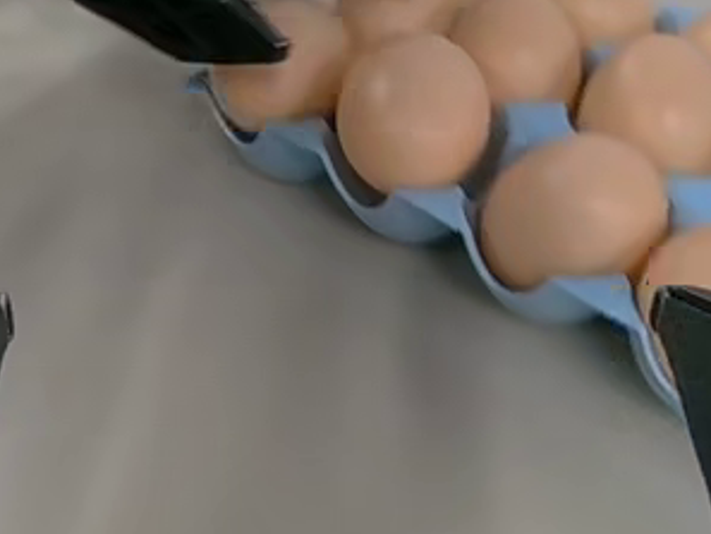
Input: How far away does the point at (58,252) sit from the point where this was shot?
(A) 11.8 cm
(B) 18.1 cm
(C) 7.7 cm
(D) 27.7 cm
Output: (D)
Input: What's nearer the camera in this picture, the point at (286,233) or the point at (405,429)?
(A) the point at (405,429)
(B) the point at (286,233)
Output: (A)
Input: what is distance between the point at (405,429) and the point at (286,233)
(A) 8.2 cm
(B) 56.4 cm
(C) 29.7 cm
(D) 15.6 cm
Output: (A)
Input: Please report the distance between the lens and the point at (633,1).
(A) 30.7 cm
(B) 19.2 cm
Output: (A)
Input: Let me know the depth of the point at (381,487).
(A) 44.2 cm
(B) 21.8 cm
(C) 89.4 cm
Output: (B)
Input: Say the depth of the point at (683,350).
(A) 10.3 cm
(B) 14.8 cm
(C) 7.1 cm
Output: (A)
